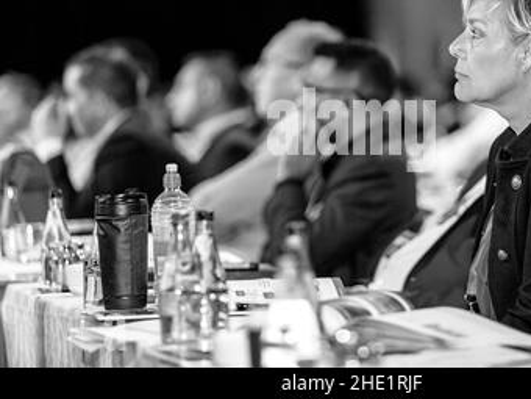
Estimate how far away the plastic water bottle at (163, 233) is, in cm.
633.2
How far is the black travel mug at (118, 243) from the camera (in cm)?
537.5
